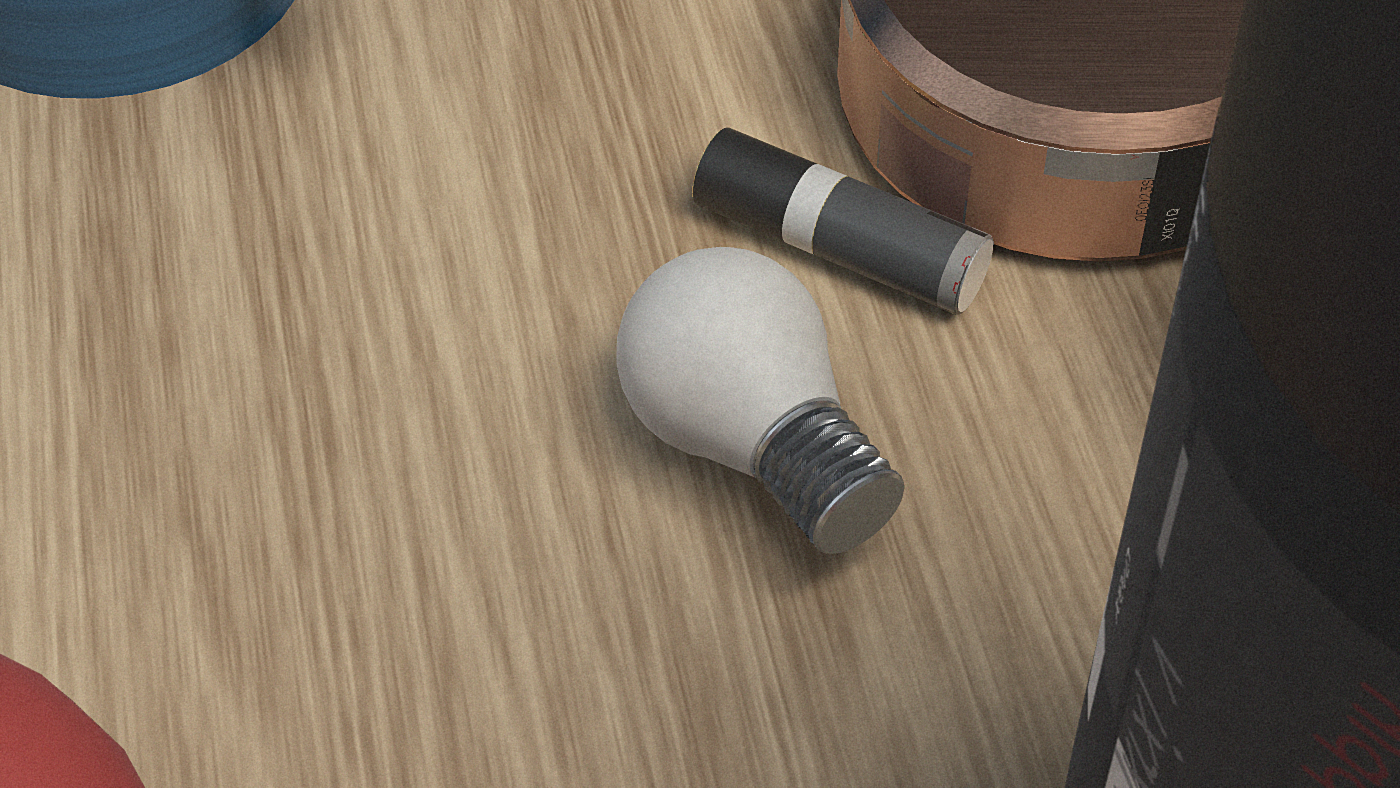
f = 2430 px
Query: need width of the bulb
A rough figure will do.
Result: About 27 mm
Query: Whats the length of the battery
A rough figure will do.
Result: About 51 mm
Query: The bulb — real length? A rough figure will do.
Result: About 51 mm
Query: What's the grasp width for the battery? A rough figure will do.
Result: About 14 mm
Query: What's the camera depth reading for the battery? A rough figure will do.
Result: About 399 mm
